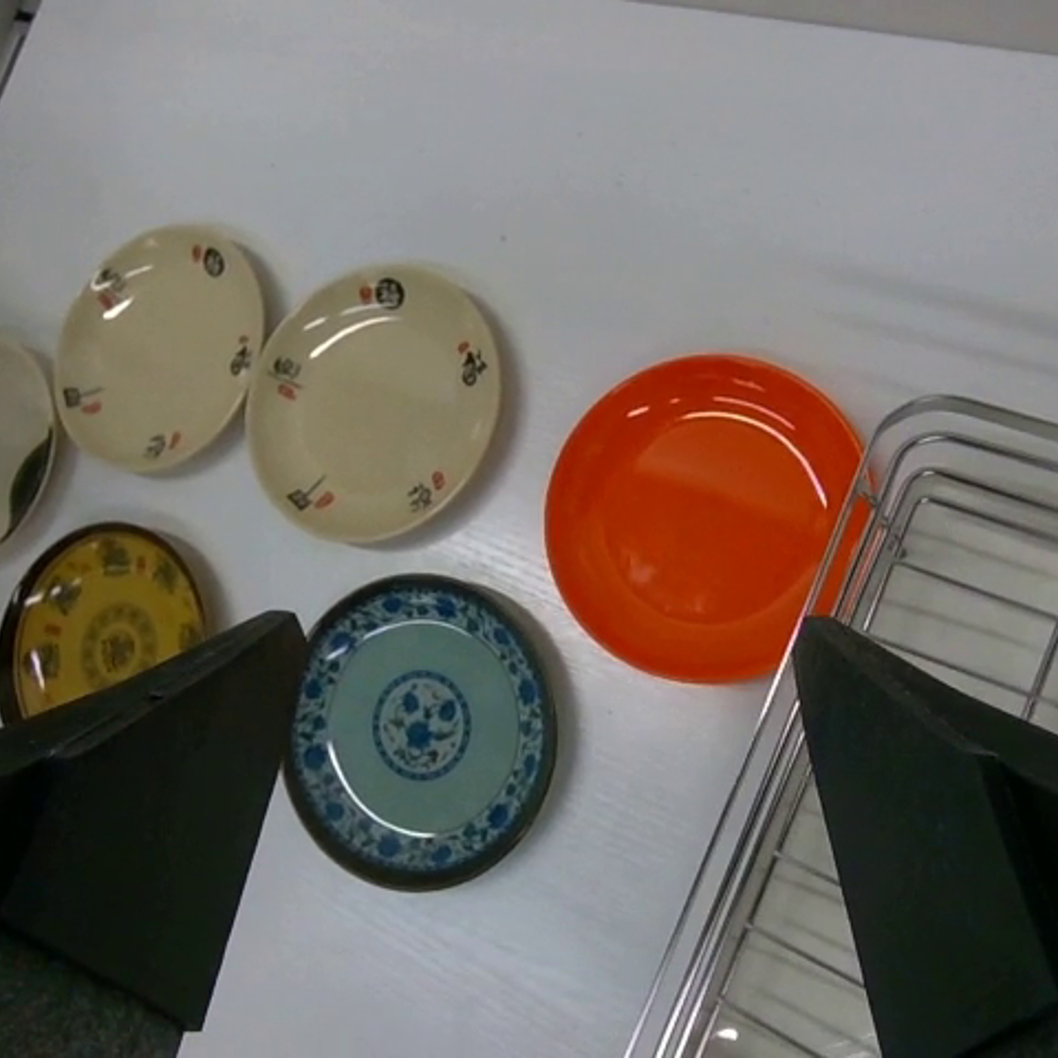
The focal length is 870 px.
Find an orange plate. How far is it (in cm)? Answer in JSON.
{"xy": [699, 483], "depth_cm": 41.0}
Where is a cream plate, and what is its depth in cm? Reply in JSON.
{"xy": [159, 336], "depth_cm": 52.6}
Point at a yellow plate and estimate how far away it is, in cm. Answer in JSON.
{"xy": [106, 605], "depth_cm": 50.1}
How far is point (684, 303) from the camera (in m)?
0.433
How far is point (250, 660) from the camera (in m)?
0.127
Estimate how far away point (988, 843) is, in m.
0.081
